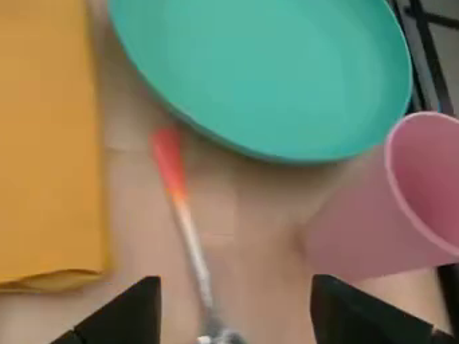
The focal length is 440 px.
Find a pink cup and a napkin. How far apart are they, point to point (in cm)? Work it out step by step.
Pink cup: pixel (385, 237), depth ≈ 22.3 cm
Napkin: pixel (4, 230), depth ≈ 23.1 cm
Offset in the image plane ≈ 20.0 cm
Depth offset = 23.1 - 22.3 = 0.8 cm
Distance = √(offset in the image plane² + depth offset²) = √(20.0² + 0.8²) = 20.0 cm
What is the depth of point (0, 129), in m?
0.257
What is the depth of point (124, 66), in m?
0.315
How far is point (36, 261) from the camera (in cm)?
22.7
